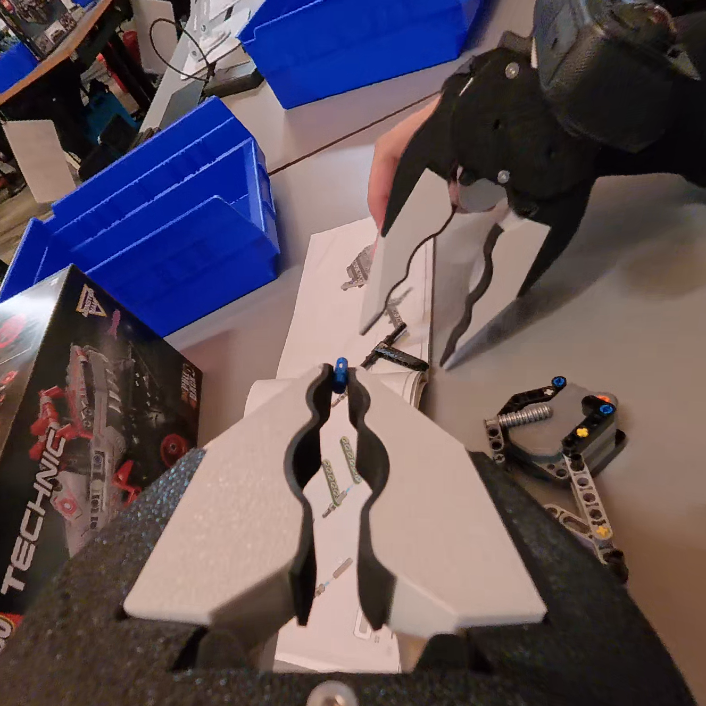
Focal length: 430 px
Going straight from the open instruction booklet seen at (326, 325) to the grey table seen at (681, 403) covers 24.8 cm.
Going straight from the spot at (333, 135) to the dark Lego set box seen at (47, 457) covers 49.9 cm.
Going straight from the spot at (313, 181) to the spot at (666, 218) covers 35.4 cm.
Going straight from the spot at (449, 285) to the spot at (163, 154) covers 39.1 cm.
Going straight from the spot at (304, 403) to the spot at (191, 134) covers 51.5 cm.
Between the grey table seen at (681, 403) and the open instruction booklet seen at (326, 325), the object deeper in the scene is the open instruction booklet.
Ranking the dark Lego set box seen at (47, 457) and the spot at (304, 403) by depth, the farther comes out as the dark Lego set box seen at (47, 457).
